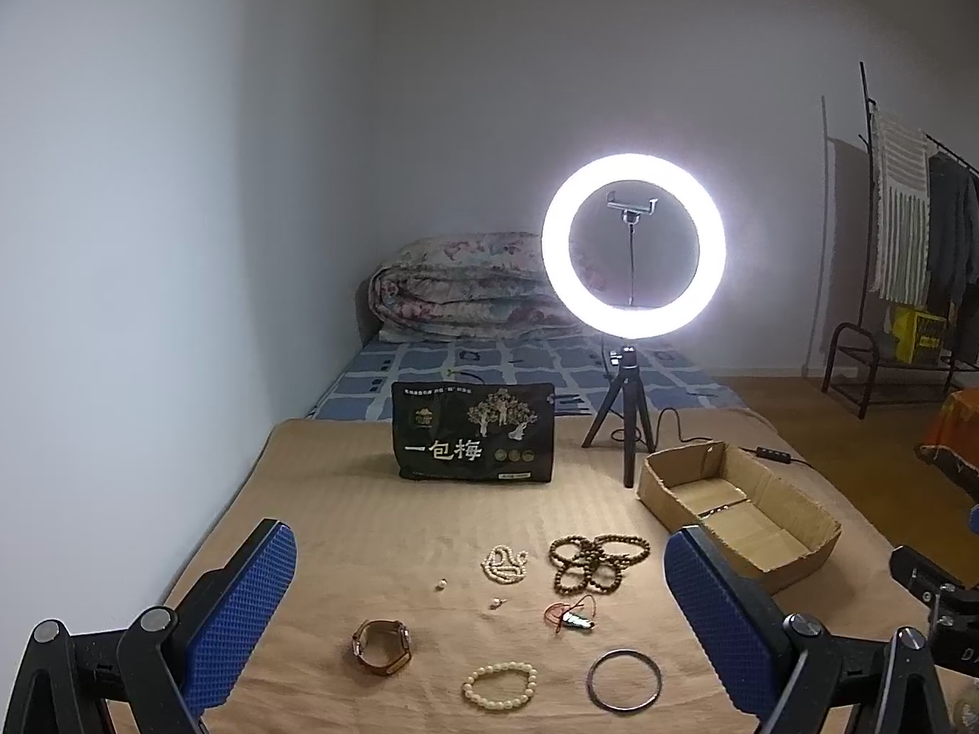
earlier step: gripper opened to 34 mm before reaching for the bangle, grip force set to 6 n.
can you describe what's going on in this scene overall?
a gripper with blue pads is facing a bed covered with a tan sheet, where several pieces of jewelry are spread out near a black bag and an open cardboard box. a lit ring light on a small tripod stands behind them, with folded bedding further back. a clothes rack stands against the wall on the right.
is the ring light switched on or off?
the ring light is switched on and glowing bright white.
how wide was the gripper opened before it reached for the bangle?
34 mm
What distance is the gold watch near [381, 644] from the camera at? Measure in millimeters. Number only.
382
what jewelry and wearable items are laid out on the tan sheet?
a watch, beaded strands, a pale bead bracelet, a metal bangle, a red-corded pendant and small pearl-like pieces
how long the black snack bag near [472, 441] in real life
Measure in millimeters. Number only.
235
